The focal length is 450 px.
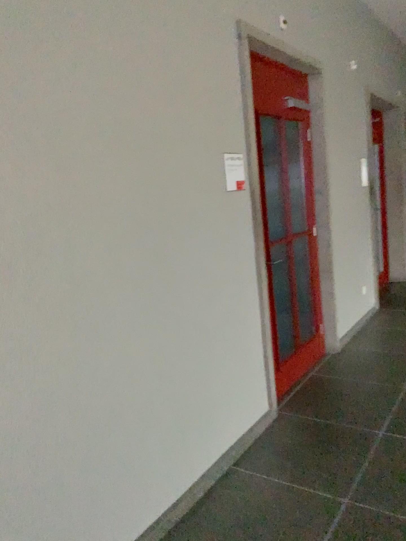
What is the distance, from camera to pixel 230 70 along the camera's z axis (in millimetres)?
2582

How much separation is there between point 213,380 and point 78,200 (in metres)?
1.26

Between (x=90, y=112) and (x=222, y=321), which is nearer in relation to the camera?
(x=90, y=112)

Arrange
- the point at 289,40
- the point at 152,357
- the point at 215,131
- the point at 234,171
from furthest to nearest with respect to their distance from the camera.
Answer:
the point at 289,40, the point at 234,171, the point at 215,131, the point at 152,357

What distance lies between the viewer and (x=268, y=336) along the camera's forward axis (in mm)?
2953

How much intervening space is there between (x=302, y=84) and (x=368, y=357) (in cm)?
229

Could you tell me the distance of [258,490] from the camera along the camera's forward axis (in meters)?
2.25

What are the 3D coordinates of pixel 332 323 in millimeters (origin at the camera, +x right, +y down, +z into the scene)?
(1138, 515, 3953)

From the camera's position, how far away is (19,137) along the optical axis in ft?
4.82

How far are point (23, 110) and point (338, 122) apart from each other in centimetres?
333

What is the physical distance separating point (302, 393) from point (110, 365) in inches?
73.9

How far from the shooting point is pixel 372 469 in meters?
2.34

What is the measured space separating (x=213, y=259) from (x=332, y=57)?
8.69ft

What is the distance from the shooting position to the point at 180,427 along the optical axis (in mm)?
2191

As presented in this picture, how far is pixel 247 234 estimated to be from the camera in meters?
2.73

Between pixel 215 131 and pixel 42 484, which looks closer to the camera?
pixel 42 484

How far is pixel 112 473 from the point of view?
181 cm

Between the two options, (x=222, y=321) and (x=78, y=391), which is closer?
(x=78, y=391)

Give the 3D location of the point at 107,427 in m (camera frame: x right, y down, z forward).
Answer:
(-0.37, 0.64, 1.79)

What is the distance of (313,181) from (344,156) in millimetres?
774

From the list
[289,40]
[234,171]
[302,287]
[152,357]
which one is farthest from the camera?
[302,287]

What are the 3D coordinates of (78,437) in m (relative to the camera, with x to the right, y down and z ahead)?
(-0.46, 0.64, 1.67)

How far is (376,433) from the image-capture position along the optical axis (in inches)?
104
